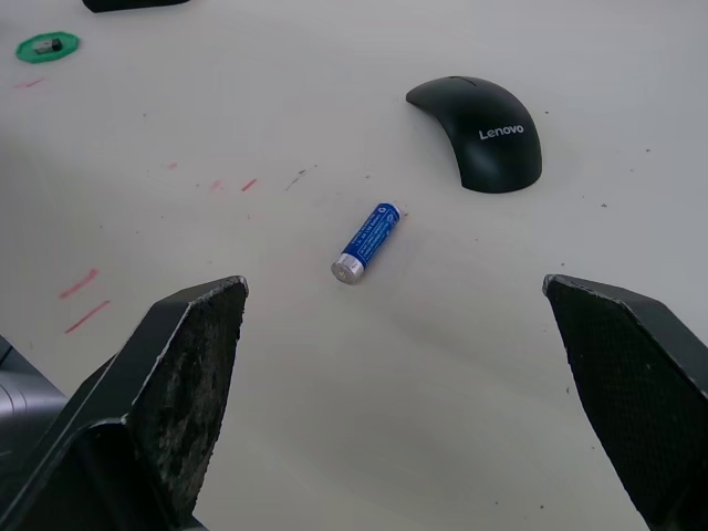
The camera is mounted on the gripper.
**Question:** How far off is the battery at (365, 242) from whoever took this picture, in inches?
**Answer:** The camera is 8.4 in from the battery at (365, 242).

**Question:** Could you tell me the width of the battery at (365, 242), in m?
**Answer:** 0.014 m

